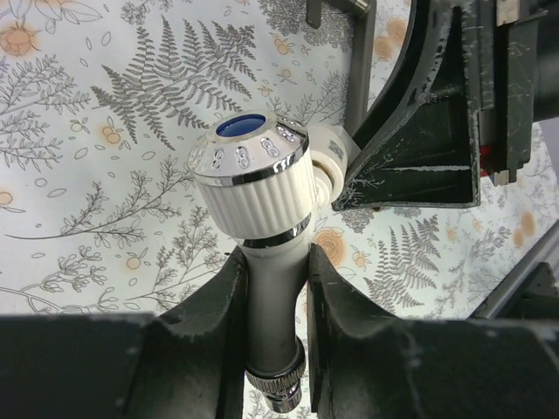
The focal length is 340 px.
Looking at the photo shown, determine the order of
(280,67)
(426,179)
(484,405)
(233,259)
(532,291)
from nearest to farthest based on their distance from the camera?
(484,405) < (233,259) < (426,179) < (280,67) < (532,291)

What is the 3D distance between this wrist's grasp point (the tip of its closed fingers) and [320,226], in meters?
0.19

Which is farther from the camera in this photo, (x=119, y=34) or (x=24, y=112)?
(x=119, y=34)

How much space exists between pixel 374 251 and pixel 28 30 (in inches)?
13.60

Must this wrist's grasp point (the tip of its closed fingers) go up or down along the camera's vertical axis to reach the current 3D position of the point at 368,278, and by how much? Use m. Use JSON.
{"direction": "down", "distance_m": 0.052}

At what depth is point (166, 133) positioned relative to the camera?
27.0 cm

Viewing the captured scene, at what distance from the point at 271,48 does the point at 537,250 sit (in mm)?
510

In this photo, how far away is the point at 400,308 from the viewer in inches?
14.87

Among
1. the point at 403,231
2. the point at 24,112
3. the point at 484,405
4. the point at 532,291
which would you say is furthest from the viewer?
the point at 532,291

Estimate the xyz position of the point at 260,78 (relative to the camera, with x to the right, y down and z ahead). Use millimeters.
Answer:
(-22, -122, 317)

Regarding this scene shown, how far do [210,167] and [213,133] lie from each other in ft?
0.05

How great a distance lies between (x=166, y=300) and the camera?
0.849 ft

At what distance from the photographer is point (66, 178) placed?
23.4 cm

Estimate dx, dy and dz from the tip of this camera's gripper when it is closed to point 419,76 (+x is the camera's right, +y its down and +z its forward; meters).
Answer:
(0.063, -0.081, 0.005)

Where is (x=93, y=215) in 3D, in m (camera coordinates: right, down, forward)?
(-0.135, 0.003, 0.240)

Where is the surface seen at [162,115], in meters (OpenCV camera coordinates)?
(-0.097, -0.075, 0.270)

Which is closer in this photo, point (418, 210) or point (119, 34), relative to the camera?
point (119, 34)

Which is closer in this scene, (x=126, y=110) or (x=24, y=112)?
(x=24, y=112)

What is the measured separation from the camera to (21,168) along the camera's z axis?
0.729 feet

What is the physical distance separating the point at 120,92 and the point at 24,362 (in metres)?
0.27

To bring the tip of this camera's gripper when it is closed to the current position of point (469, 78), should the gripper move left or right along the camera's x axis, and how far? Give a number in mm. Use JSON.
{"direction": "right", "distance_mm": 79}

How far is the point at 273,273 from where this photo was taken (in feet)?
0.40

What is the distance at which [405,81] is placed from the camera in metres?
0.20

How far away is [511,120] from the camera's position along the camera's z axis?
15.3 centimetres

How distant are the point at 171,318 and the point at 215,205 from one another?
0.04 metres

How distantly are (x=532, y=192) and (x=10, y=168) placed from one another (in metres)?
0.66

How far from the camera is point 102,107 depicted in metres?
0.25
